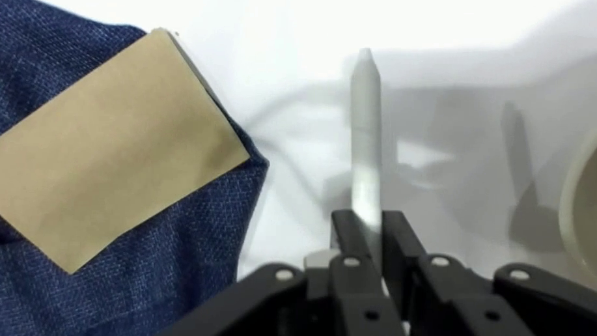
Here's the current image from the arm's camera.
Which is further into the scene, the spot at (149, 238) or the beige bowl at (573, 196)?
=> the spot at (149, 238)
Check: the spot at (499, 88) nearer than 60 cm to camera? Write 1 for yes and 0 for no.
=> 1
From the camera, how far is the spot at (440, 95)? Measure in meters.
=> 0.301 m
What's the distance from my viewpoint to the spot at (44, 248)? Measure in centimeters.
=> 33.6 cm
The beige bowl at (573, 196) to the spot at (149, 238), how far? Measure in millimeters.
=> 281 mm
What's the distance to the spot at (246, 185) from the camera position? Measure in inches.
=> 13.8 in
